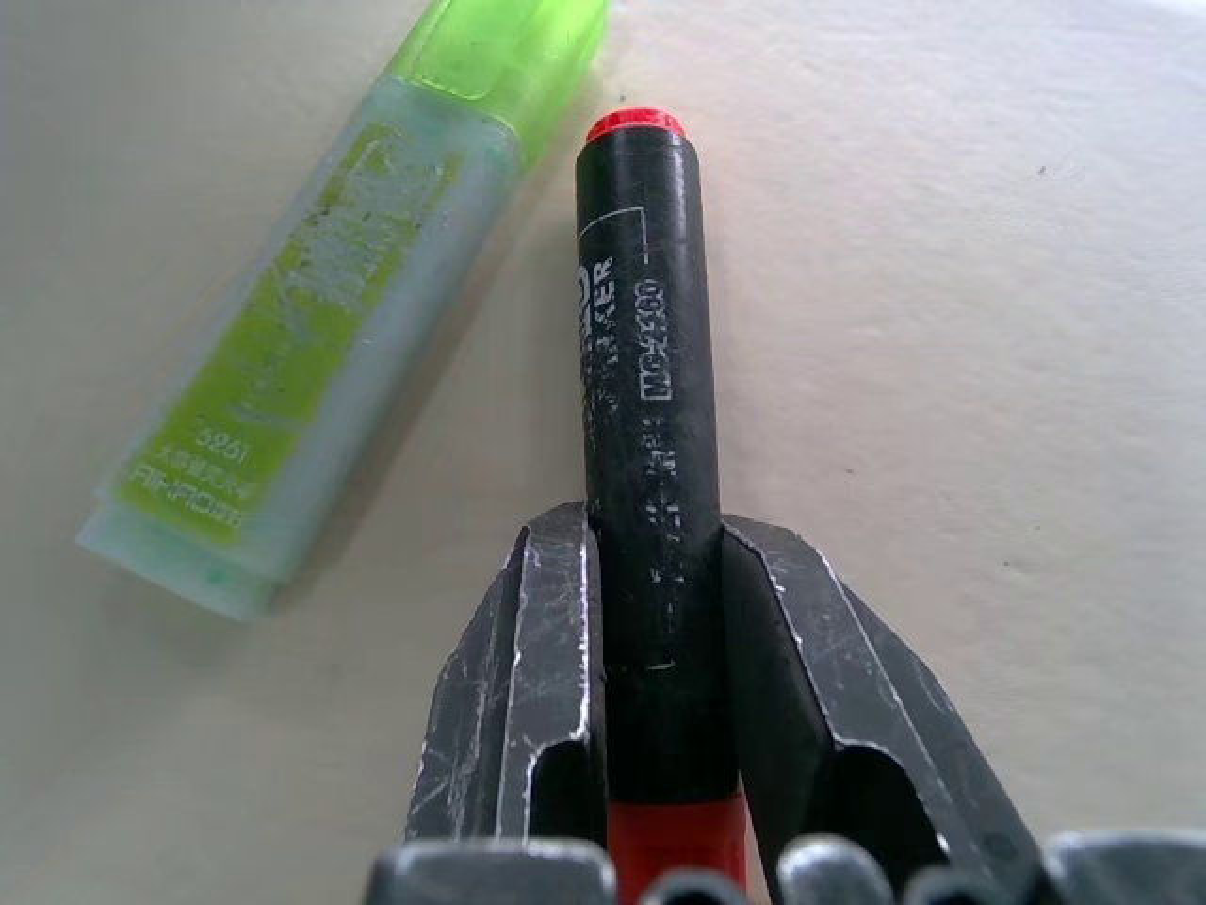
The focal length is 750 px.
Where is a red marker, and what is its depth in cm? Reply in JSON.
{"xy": [637, 434], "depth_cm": 9.1}
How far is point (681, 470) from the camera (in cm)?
9.0
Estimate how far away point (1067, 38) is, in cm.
13.4
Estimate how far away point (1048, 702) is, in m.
0.10
